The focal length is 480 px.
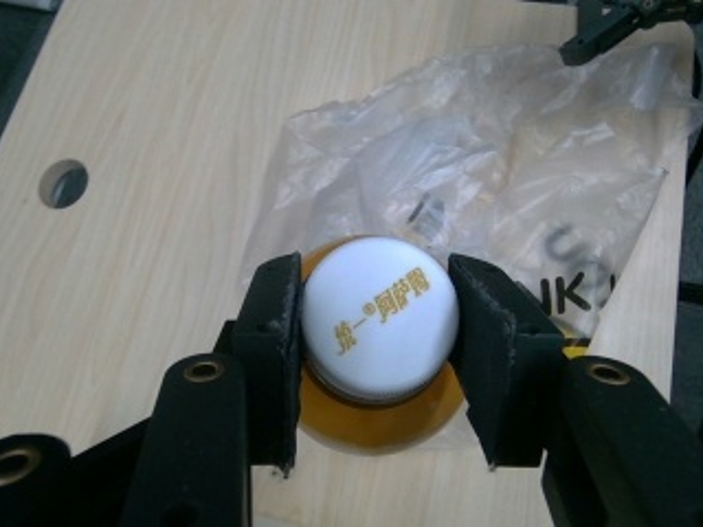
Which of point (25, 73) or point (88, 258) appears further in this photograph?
point (25, 73)

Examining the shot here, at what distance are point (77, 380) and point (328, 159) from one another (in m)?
0.268

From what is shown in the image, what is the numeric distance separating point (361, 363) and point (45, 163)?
0.467 meters

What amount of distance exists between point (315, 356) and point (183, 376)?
0.026 meters

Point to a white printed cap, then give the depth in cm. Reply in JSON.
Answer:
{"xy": [378, 317], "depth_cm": 8.7}

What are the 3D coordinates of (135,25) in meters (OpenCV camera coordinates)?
(-0.217, -0.239, 0.468)

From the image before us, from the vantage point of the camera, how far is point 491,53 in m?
0.399

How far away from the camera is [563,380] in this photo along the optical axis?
72mm

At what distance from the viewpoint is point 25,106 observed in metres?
0.454

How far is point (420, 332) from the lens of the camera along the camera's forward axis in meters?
0.087

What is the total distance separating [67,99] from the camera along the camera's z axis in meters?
0.451

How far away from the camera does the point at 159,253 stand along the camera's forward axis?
1.310ft

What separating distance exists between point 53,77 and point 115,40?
0.071m

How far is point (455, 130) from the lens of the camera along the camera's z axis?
377 mm

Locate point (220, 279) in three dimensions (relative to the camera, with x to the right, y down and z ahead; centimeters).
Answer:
(-10.7, 1.4, 38.8)

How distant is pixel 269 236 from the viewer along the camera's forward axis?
1.268 feet

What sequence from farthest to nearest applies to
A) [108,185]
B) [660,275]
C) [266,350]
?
[108,185]
[660,275]
[266,350]

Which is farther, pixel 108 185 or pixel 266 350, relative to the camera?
pixel 108 185
